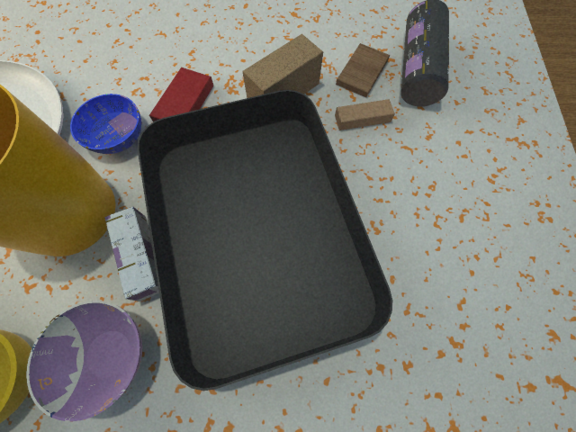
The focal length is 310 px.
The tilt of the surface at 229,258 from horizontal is 0 deg.
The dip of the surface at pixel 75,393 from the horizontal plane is 53 deg.
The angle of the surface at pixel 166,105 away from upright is 90 deg.
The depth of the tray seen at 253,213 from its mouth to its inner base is 0.05 m.
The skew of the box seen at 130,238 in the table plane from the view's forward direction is 25 deg.
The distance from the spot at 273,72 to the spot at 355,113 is 0.11 m.
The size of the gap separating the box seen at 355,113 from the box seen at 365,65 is 0.02 m.
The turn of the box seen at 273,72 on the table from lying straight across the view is 41 deg.
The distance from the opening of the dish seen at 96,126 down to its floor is 0.02 m.
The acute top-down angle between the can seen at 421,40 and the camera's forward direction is 10 deg.
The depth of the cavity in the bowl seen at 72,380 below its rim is 0.04 m.
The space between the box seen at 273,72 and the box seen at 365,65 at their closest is 0.02 m.
